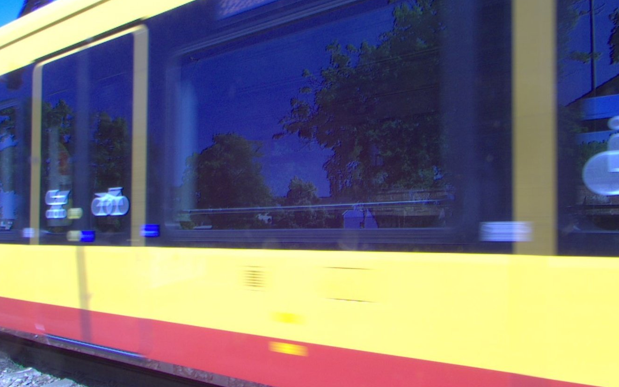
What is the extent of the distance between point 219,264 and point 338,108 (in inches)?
47.4

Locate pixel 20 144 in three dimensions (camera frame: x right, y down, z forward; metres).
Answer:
(-2.70, -0.44, 4.40)

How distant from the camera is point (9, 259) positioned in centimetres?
432

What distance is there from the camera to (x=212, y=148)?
634 cm

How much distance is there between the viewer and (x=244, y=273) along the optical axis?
2755mm

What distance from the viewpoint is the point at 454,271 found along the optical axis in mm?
2073

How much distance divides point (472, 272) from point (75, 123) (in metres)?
3.40

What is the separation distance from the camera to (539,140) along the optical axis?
190cm

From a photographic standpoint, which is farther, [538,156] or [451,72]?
[451,72]

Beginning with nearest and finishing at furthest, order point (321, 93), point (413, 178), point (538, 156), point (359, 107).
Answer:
point (538, 156) < point (321, 93) < point (359, 107) < point (413, 178)

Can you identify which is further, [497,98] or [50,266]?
[50,266]

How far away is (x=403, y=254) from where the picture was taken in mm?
2198

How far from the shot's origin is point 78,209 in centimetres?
377

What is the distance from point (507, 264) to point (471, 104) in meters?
0.71

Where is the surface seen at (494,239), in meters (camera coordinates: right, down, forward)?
(0.82, 0.20, 2.00)

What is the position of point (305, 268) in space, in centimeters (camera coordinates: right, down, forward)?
(-2, 40, 253)

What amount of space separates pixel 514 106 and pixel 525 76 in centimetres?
15

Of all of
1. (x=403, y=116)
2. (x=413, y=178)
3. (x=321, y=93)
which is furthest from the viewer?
(x=403, y=116)

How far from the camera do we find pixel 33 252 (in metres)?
4.13

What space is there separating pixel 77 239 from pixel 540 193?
338 cm

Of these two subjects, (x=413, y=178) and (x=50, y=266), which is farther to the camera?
(x=413, y=178)

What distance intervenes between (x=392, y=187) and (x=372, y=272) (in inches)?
16.6

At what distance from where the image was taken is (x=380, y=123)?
330 centimetres
